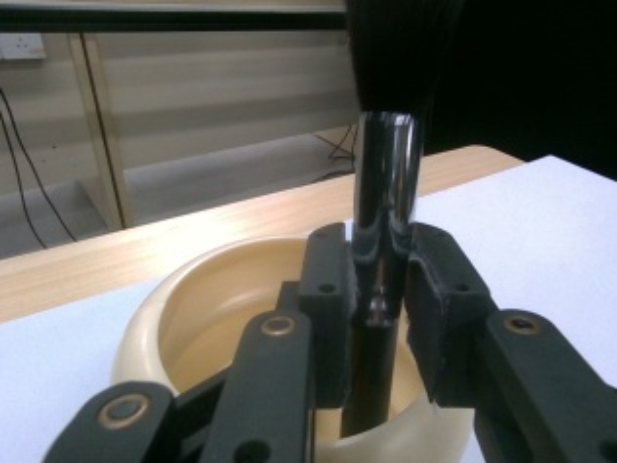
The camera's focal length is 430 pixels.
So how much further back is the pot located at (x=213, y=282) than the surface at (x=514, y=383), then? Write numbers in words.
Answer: nine centimetres
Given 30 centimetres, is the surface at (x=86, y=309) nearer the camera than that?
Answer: yes
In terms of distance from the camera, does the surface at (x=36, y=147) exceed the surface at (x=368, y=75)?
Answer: yes
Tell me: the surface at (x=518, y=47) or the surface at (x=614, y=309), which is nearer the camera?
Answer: the surface at (x=614, y=309)
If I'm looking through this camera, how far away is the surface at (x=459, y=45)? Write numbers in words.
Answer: one hundred twenty-one centimetres
